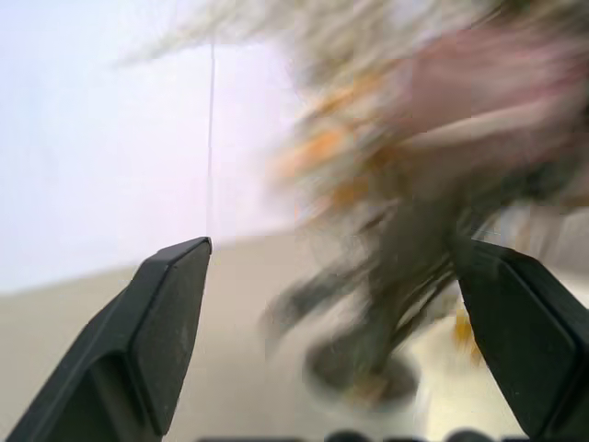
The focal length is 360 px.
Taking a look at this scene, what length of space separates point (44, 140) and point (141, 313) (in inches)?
18.85

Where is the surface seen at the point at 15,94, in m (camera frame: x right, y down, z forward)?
(-0.316, -0.146, 0.404)

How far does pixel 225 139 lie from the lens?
63.7 centimetres

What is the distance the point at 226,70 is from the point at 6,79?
305mm

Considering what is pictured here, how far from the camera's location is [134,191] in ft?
1.77

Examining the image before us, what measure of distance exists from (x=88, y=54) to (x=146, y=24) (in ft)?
0.30

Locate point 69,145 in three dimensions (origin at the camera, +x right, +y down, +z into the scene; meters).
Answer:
(-0.287, -0.099, 0.458)

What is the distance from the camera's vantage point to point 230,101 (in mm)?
622

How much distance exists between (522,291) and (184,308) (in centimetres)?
7.1

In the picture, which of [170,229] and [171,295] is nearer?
[171,295]

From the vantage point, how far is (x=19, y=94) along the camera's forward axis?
1.336 feet

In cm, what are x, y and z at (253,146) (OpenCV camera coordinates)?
(-7.7, -14.5, 68.5)

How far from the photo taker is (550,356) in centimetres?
6.4

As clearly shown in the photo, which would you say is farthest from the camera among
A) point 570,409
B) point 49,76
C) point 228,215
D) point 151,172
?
point 228,215

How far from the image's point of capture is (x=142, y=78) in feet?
1.65

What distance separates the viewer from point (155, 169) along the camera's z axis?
1.817 feet

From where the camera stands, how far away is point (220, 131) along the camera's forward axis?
0.62m

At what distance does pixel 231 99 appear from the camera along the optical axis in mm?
622

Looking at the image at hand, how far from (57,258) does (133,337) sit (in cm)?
51.2

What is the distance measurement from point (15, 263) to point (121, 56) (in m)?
0.30

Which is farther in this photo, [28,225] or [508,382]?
[28,225]

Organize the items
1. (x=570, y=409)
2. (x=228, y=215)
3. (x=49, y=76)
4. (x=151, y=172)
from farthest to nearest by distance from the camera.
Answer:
(x=228, y=215), (x=151, y=172), (x=49, y=76), (x=570, y=409)

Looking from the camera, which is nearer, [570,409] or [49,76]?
[570,409]
